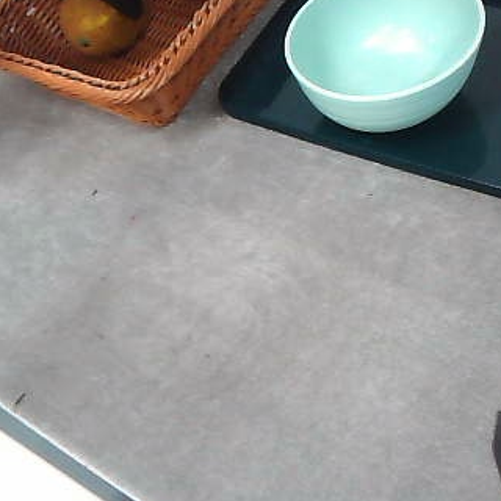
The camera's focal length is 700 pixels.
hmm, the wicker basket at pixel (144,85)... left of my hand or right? left
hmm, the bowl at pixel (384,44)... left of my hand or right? right
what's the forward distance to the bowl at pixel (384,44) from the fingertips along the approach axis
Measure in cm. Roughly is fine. 40 cm
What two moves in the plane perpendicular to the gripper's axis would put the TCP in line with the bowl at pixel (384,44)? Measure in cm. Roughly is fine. 10 cm to the right, 4 cm up
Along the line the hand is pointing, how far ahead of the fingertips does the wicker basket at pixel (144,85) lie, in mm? 372 mm
